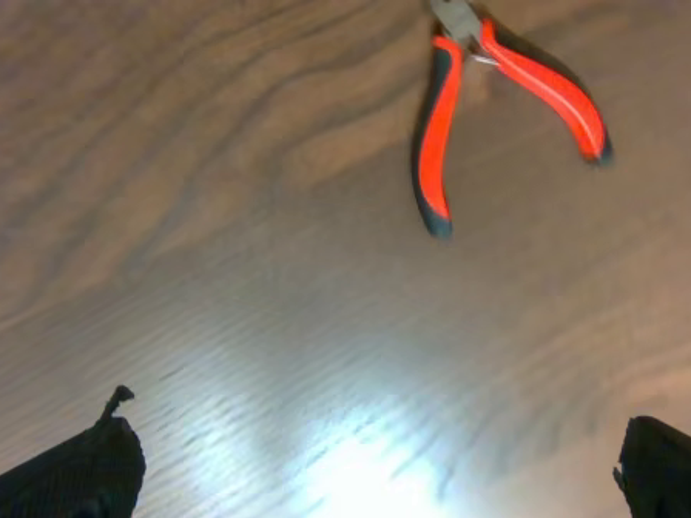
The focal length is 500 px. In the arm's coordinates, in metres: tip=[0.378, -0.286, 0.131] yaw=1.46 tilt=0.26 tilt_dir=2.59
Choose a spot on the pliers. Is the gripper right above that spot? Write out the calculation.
Pliers: pixel (471, 36)
Where the gripper would land: (343, 292)
Offset right in the image ≈ 0.052 m
Offset up in the image ≈ 0.109 m
Image right, in the arm's axes = (cos(yaw), sin(yaw)) = (cos(1.46), sin(1.46)) = (0.111, 0.994)
Image up, in the arm's axes = (-sin(yaw), cos(yaw)) = (-0.994, 0.111)
Move = offset right · image right + offset up · image up = 0.052 · (0.111, 0.994) + 0.109 · (-0.994, 0.111) = (-0.103, 0.064) m
New position = tip + move = (0.378, -0.286) + (-0.103, 0.064) = (0.275, -0.222) m
Length of the move = √((-0.103)² + 0.064²) = 0.121 m
Lined up (within 0.02 m)? 0.121 ≥ 0.02, so no
